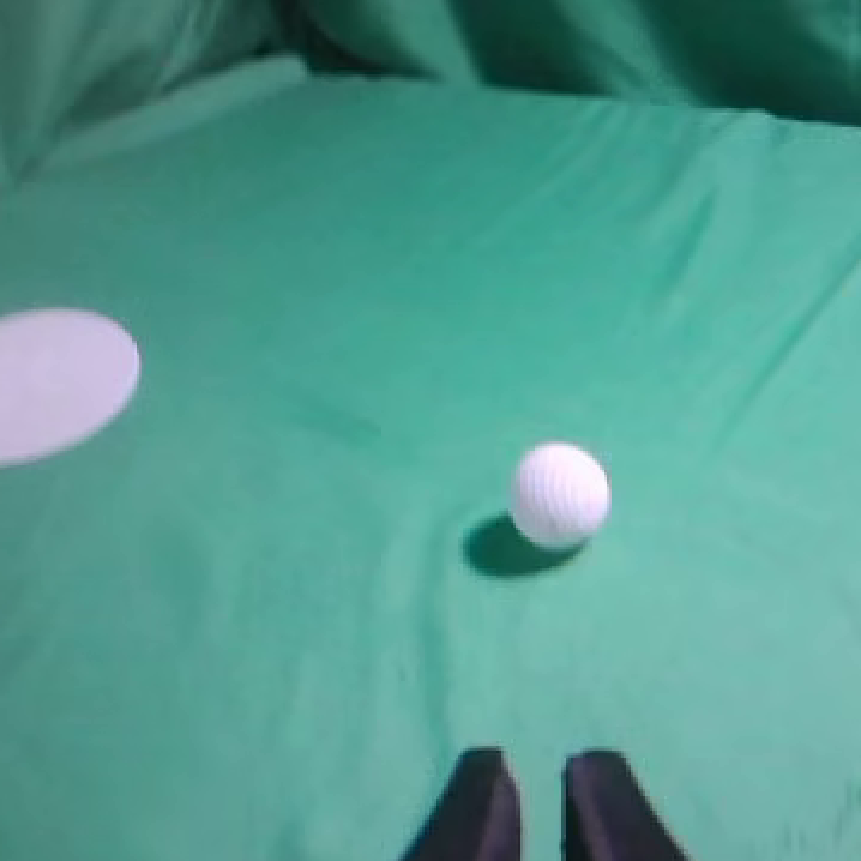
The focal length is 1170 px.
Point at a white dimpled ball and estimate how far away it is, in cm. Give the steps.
Position in the image: (560, 509)
Edges: (561, 444), (561, 548)
Span in the image = 548 − 444 = 104 px
Physical span ≈ 4.0 cm
Distance = focal length × physical span ÷ span in the image = 1170 × 4.0 ÷ 104 = 45.0 cm
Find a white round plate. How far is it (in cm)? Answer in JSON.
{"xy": [25, 384], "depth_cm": 63.5}
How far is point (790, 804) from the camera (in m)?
0.369
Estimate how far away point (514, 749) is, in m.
0.404
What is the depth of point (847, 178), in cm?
66.8
